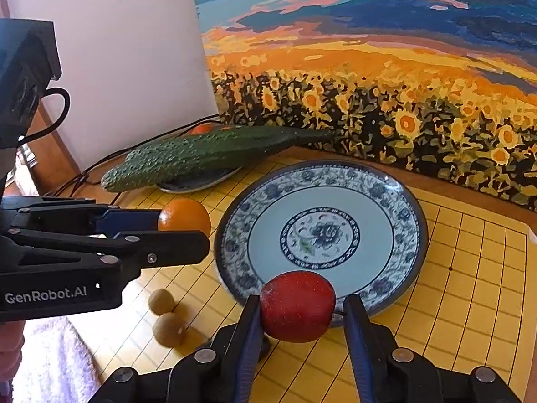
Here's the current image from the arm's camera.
A point one quarter of the way from the red fruit at <297, 305> toward the orange at <185, 216> lies on which side of the red fruit at <297, 305>, right or left?
left

Put a dot at the midpoint of the red fruit at <297, 305> and the orange at <185, 216>: is the orange at <185, 216> to the dot's right or left?
left

If a sensor reports each object's distance from the lens in meters, which reading would be higher, the red fruit at <297, 305> or the orange at <185, 216>?
the orange

